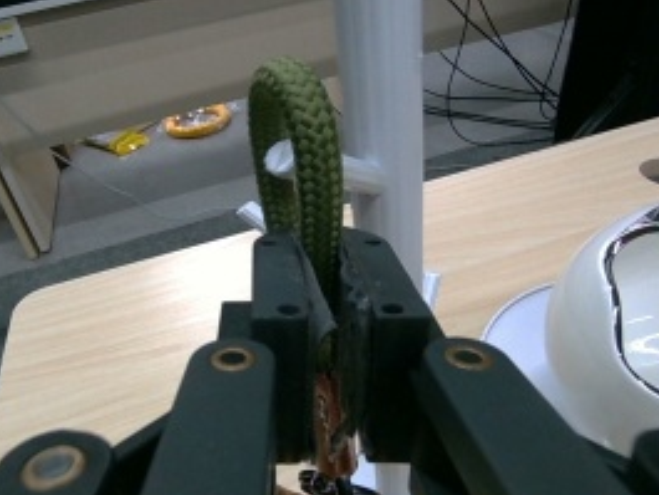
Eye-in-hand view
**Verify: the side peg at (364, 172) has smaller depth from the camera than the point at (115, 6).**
Yes.

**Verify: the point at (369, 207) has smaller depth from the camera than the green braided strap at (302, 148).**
No.

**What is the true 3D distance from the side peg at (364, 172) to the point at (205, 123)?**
Approx. 2115 mm.

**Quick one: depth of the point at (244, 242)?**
Approx. 448 mm.

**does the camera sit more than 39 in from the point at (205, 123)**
Yes.

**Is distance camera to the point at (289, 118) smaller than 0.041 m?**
No.

